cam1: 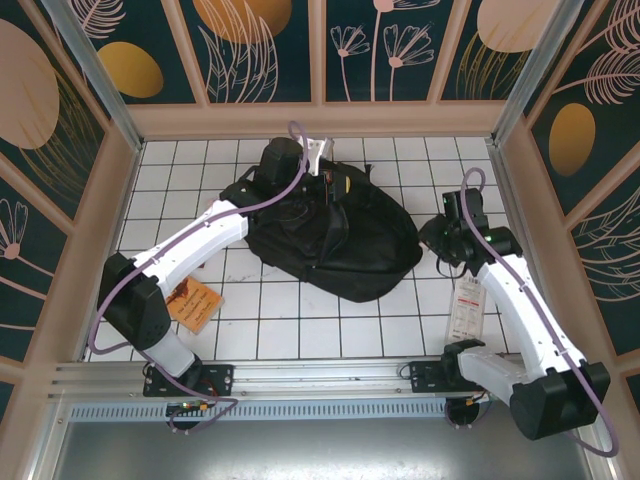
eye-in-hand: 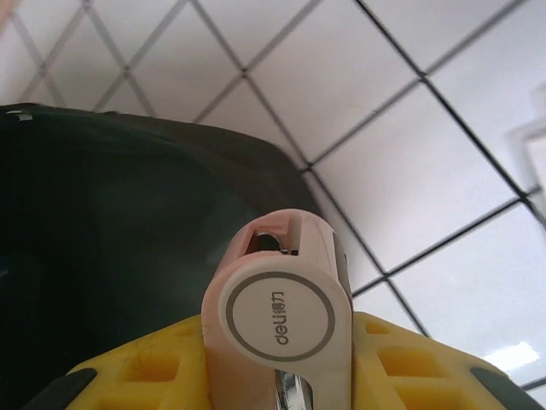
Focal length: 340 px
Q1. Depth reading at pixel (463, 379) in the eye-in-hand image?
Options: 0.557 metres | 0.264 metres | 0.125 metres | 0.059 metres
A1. 0.059 metres

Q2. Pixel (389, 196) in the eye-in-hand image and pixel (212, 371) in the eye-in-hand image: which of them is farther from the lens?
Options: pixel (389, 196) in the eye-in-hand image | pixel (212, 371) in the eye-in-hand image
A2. pixel (389, 196) in the eye-in-hand image

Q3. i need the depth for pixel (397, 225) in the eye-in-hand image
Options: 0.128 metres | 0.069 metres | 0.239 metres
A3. 0.239 metres

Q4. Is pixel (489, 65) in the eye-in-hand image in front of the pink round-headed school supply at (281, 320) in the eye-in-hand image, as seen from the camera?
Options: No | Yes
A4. No

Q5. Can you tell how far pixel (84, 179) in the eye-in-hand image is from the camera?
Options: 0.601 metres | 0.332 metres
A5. 0.332 metres

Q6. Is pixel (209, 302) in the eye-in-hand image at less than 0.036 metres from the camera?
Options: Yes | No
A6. No

